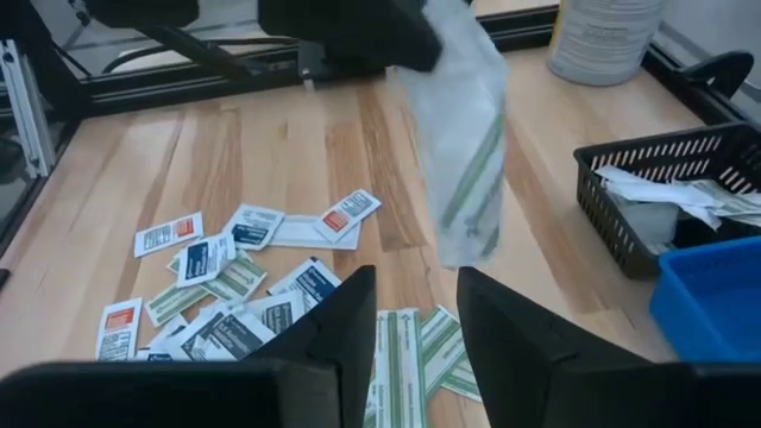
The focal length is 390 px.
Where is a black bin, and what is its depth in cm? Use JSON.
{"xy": [711, 152], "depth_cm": 33.6}
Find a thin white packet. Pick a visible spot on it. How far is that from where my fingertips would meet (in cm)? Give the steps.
Where the fingertips would meet: at (418, 280), depth ≈ 10.9 cm
Thin white packet: at (456, 94), depth ≈ 12.8 cm
Forward = object depth − fingertip depth = 12.8 − 10.9 = 1.9 cm
Right of the fingertips ≈ 1.5 cm
Down from the fingertips ≈ -5.9 cm
Distance = √(forward² + right² + down²) = √(1.9² + 1.5² + (-5.9)²) = 6.4 cm
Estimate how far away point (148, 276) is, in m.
0.341
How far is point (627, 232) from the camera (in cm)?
27.2
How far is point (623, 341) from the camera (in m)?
0.271
